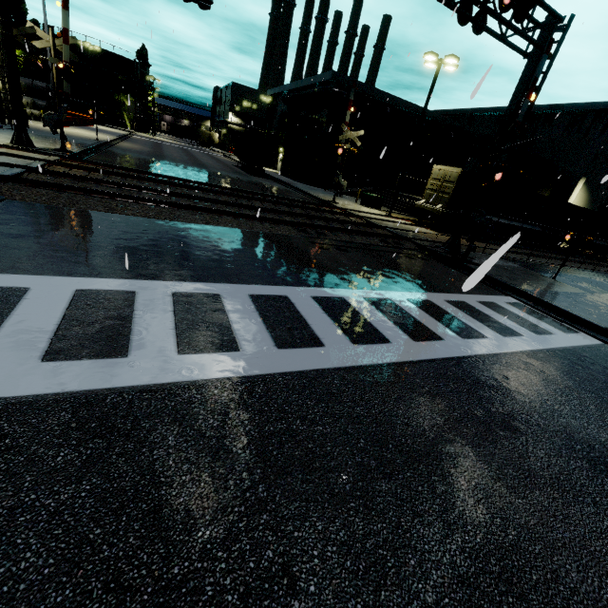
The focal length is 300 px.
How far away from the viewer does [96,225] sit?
7.67 meters

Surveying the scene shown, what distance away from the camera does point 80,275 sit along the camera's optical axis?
527 centimetres

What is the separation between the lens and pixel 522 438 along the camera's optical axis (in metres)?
4.02

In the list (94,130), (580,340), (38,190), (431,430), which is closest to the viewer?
(431,430)

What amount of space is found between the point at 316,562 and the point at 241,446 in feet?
3.72

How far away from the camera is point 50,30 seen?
13.6 meters

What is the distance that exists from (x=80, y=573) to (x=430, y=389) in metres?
4.24

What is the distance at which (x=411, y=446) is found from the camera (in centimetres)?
347

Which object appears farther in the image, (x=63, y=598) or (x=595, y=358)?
(x=595, y=358)

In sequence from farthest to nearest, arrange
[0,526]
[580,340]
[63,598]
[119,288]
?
1. [580,340]
2. [119,288]
3. [0,526]
4. [63,598]

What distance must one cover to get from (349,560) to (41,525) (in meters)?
2.20

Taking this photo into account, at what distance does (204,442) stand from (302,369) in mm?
1708

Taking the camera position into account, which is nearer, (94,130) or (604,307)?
(604,307)

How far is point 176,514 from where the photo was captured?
91.7 inches

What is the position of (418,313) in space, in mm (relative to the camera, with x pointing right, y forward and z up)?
(2704, 7180, -236)

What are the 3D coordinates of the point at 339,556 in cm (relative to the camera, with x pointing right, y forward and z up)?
(27, 232, -193)

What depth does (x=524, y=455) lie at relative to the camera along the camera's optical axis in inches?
147

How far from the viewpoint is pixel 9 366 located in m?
3.22

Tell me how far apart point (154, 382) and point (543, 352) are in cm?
778

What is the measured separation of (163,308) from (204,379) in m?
1.83

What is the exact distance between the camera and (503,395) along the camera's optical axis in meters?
4.84

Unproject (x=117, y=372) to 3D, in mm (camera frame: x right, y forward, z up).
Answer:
(-2130, 3469, -786)

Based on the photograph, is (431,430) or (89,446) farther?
(431,430)
